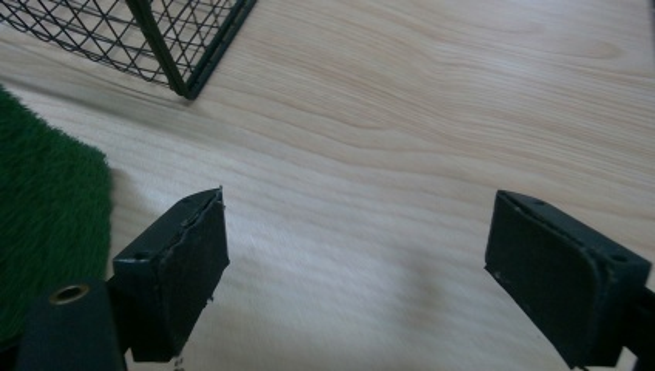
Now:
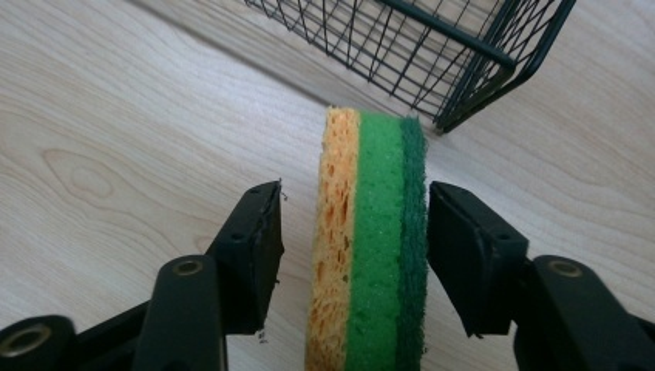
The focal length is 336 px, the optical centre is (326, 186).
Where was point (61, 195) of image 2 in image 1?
out of view
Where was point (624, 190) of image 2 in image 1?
[410, 130]
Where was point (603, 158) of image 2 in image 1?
[379, 102]
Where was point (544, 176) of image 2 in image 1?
[317, 129]
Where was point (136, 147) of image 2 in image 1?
out of view
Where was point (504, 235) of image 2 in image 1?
on the gripper
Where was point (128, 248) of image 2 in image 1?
out of view
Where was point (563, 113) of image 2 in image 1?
[327, 67]
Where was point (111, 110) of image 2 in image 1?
out of view
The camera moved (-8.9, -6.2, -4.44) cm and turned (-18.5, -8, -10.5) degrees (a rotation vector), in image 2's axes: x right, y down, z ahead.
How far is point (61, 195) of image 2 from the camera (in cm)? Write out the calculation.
Match in image 1: out of view, so can't triangulate
Depth by eye ≈ 18.0 cm
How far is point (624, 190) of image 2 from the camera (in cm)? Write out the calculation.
Match in image 1: (410, 130)
Lens distortion: small
Corrected for the turn = (410, 130) rotated by (18.5, 8, 10.5) degrees = (496, 27)
Disparity in y = 27 − 190 = -163 px
Pixels from centre = 27 − 186 = -159 px
Depth = (focal length × move down − pixels from centre × move ahead) / disparity = (336 × (-6.2) − (-159) × (-4.44)) / (-163) = (-2083.2 − 705.96) / (-163) = -2789.16 / (-163) = 17.1 cm
